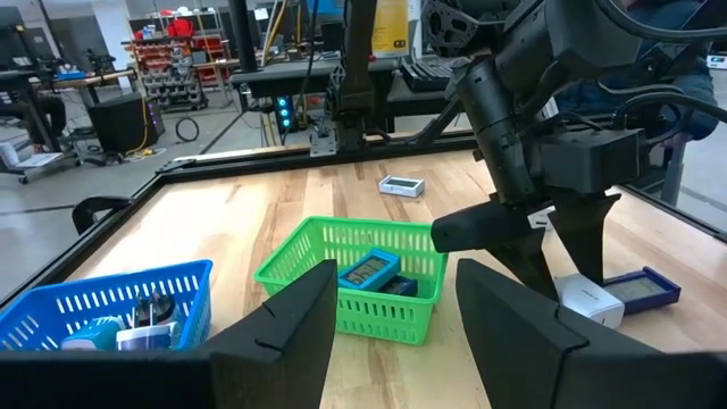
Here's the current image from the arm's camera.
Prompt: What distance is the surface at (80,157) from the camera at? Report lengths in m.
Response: about 3.607 meters

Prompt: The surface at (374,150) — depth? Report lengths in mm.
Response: about 703 millimeters

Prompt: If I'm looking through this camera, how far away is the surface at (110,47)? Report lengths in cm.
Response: about 430.3 centimeters

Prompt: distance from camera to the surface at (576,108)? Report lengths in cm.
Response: about 123.9 centimeters

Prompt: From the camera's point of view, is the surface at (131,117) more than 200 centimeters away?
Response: yes

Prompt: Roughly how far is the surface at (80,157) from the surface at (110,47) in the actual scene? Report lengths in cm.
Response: about 157.4 centimeters

